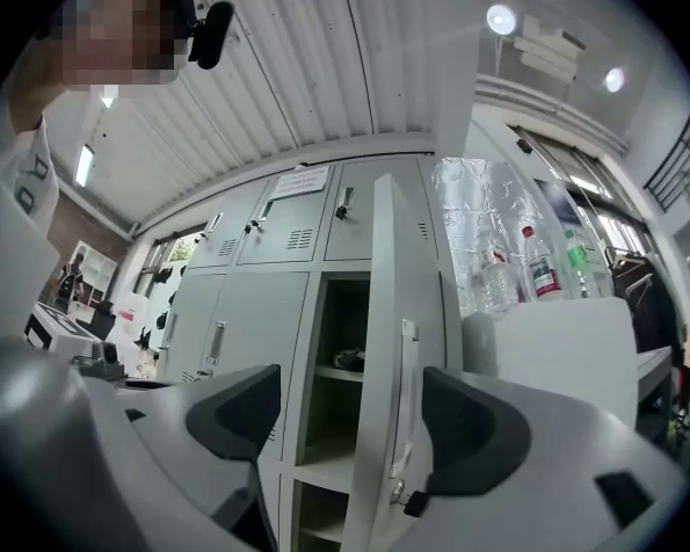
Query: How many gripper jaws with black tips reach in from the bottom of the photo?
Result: Two
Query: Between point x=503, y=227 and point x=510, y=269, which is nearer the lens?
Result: Point x=510, y=269
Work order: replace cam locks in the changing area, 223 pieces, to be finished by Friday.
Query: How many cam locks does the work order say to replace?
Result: The work order says to replace 223 pieces.
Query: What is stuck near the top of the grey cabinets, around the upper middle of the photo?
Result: A paper sign
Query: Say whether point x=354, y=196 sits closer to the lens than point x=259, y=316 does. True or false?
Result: False
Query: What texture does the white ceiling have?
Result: Ridged, like corrugated panels
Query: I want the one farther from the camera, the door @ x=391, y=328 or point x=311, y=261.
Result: Point x=311, y=261
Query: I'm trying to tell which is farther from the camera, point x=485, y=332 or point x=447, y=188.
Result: Point x=447, y=188
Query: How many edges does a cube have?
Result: Twelve
